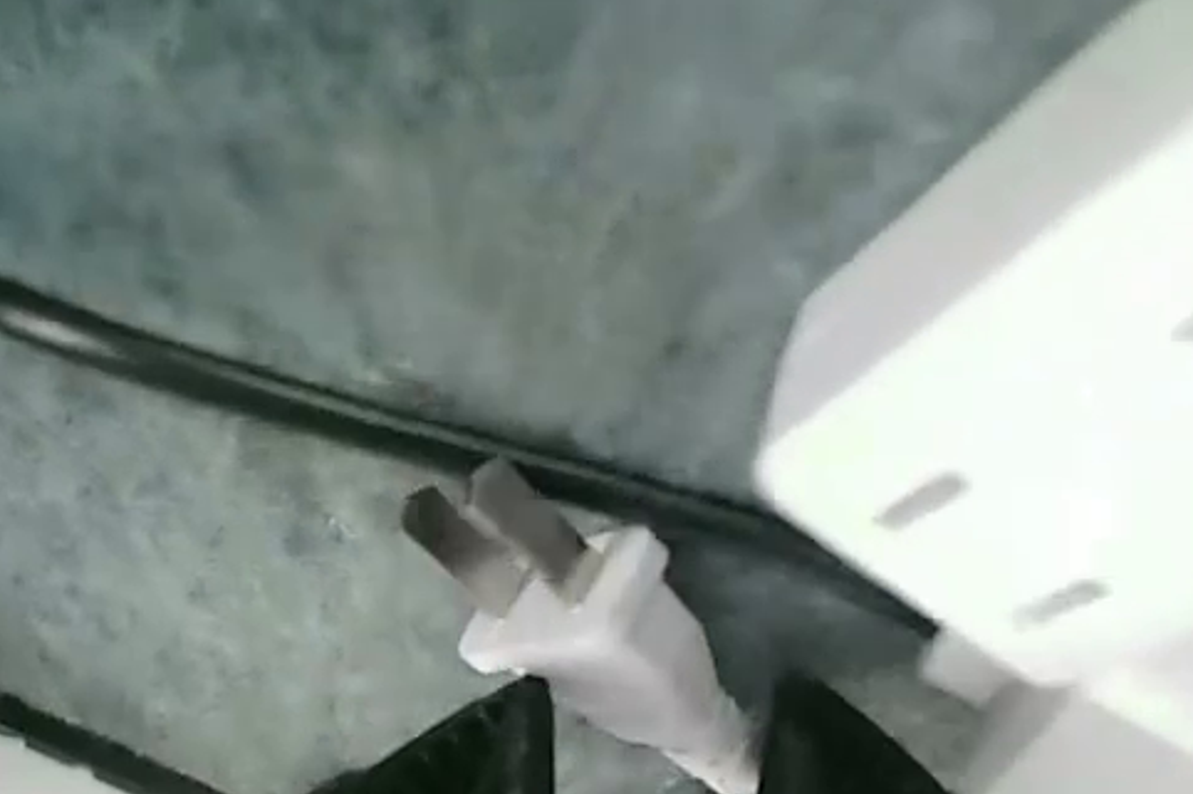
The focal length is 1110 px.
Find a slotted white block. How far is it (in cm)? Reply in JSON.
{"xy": [1092, 409], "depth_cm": 6.2}
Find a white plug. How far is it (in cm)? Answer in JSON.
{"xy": [580, 614], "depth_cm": 10.4}
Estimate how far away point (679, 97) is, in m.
0.077
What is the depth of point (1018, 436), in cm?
6.4
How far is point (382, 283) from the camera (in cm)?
9.8
